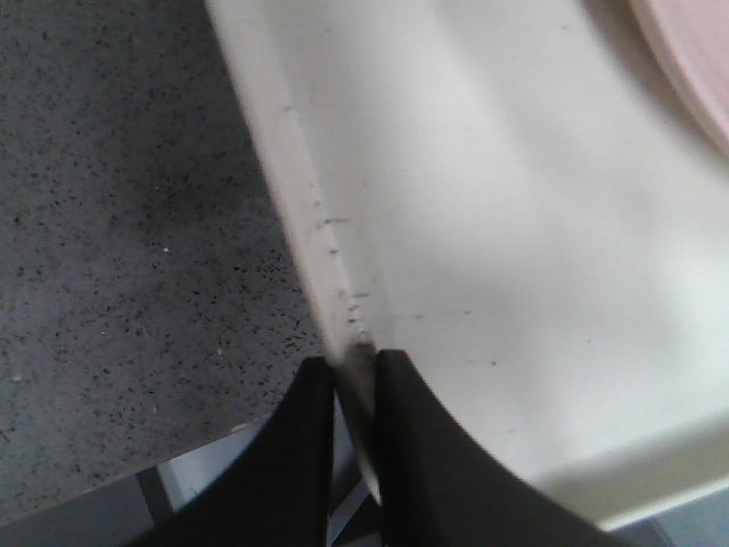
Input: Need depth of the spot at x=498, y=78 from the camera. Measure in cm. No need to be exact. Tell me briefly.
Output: 12 centimetres, roughly.
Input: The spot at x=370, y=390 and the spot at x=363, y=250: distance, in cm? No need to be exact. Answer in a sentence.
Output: The distance is about 3 centimetres.
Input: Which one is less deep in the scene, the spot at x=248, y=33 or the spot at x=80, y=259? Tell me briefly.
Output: Should be the spot at x=248, y=33.
